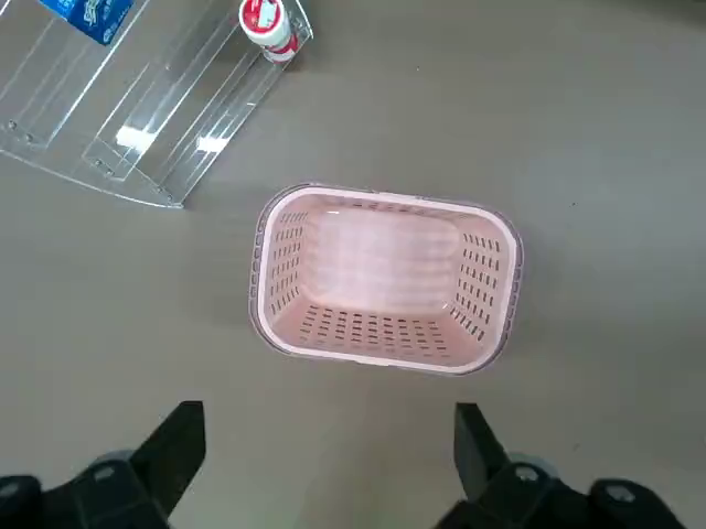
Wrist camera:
The actual length of the pink basket at (381, 197) is close to 301 mm.
To fit around the pink basket at (381, 197), the fingers should spread 199 mm.
